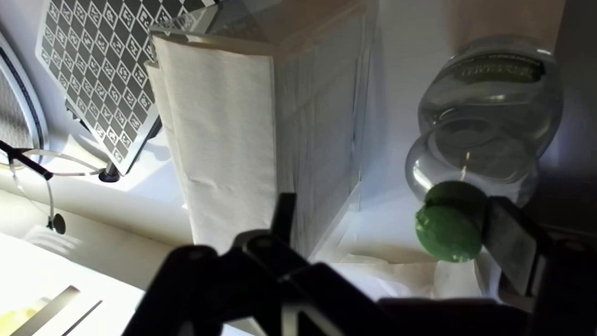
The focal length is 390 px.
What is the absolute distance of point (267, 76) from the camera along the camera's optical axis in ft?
0.752

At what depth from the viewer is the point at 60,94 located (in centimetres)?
67.3

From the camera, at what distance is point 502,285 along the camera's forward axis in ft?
1.516

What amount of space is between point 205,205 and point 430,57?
9.32 inches

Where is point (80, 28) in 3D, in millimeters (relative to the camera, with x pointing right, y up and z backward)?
(-239, 154, -446)

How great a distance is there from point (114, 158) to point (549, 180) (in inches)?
19.96

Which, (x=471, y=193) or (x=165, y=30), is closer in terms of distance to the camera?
(x=471, y=193)

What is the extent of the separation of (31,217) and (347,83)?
34.84 inches

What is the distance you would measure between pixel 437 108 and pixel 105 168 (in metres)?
0.628

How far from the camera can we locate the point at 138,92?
1.410 feet

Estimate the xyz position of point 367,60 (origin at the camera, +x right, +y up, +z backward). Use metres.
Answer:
(0.067, 0.104, -0.378)

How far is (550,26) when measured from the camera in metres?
0.303

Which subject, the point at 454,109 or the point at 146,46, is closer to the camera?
the point at 454,109

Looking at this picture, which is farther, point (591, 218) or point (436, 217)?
point (591, 218)

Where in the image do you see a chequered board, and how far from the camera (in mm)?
[103,56], 441 mm

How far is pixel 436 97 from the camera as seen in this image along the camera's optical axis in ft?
0.817

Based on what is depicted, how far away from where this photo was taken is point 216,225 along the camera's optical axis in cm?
32.2

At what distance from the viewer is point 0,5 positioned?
609 mm
